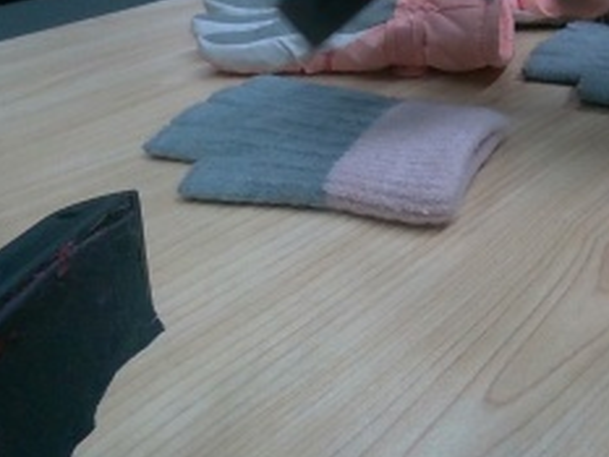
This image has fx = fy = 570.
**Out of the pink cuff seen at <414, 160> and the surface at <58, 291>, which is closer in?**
surface at <58, 291>

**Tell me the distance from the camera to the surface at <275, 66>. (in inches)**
13.2

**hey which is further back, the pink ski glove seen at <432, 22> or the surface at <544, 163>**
pink ski glove seen at <432, 22>

